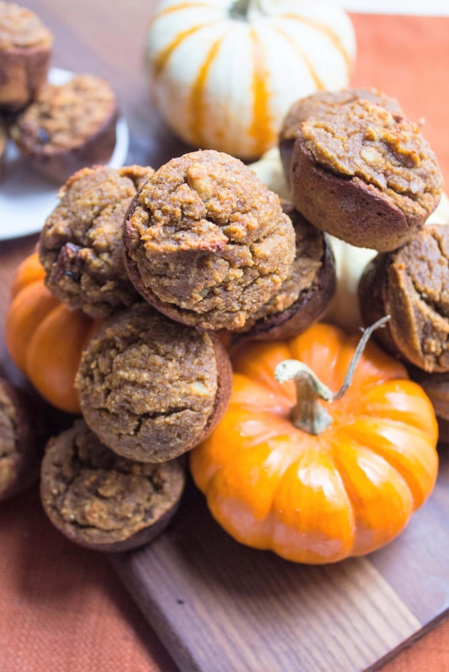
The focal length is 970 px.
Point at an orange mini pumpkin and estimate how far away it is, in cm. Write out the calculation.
Position in the image: (324, 464)
Edges: (206, 499), (428, 401)
Span in the image = sqrt((428 - 206)^2 + (499 - 401)^2) = 243 px
Actual span ≈ 8.0 cm
Depth = focal length * actual span / span in the image = 970 * 8.0 / 243 = 31.9 cm
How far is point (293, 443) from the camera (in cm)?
32.2
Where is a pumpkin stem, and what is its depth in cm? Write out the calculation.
Position in the image: (317, 389)
Edges: (292, 421), (386, 315)
Span in the image = sqrt((386 - 292)^2 + (421 - 315)^2) = 142 px
Actual span ≈ 4.6 cm
Depth = focal length * actual span / span in the image = 970 * 4.6 / 142 = 31.4 cm
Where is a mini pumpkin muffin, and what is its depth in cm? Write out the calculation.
Position in the image: (207, 241)
Edges: (180, 157), (234, 329)
Span in the image = sqrt((234 - 180)^2 + (329 - 157)^2) = 180 px
Actual span ≈ 5.1 cm
Depth = focal length * actual span / span in the image = 970 * 5.1 / 180 = 27.5 cm
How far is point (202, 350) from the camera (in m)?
0.30
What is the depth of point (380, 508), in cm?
31.5
